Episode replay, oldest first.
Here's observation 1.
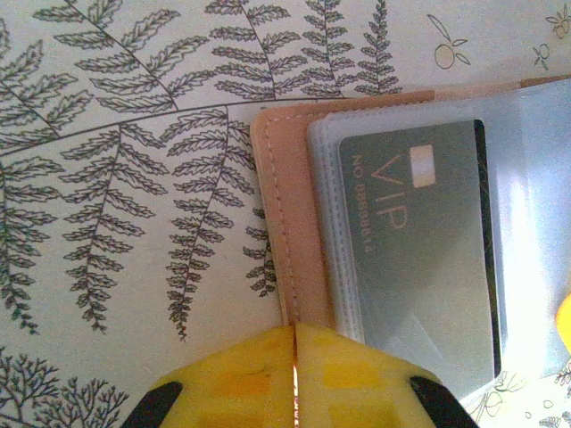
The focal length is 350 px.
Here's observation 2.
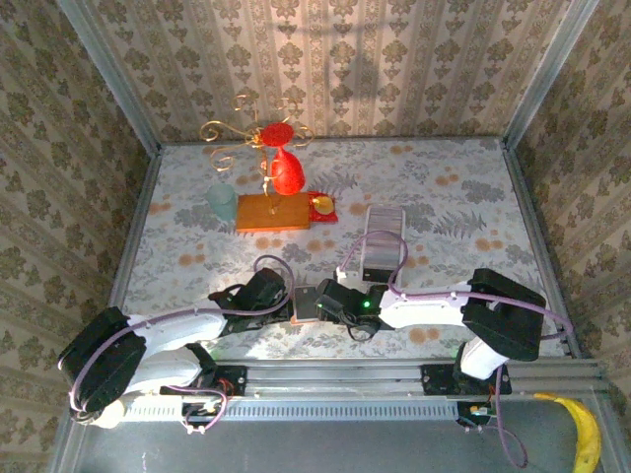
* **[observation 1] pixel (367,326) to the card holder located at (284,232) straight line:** 3 cm
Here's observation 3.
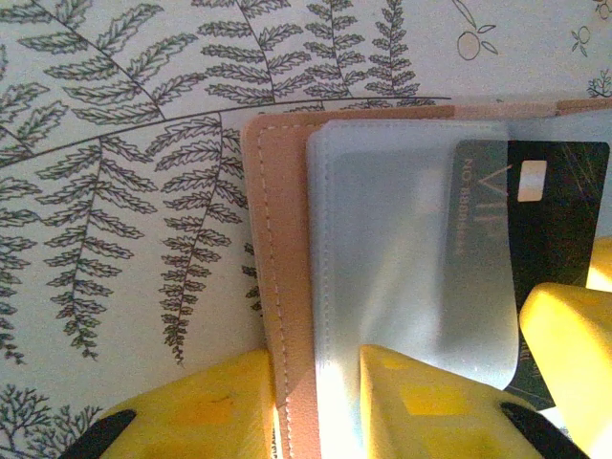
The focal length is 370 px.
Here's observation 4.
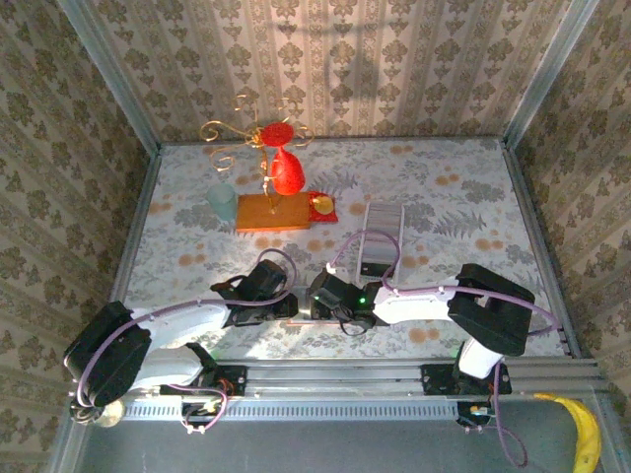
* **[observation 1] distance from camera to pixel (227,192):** 9 cm
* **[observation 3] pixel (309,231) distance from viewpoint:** 9 cm
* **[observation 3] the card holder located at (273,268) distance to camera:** 9 cm
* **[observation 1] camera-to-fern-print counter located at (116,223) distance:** 8 cm
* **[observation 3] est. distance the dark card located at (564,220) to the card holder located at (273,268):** 9 cm
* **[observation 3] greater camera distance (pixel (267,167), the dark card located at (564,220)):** The dark card located at (564,220)
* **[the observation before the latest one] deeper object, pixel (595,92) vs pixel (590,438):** Pixel (595,92)
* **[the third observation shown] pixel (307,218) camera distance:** 9 cm
